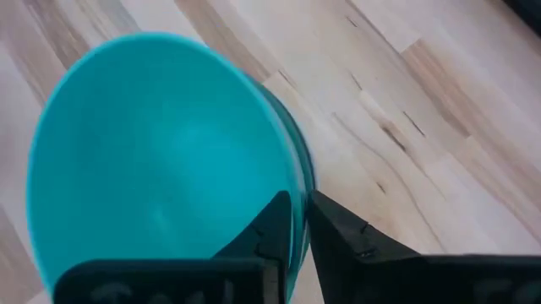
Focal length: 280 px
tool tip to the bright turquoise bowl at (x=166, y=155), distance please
about 9.0 cm

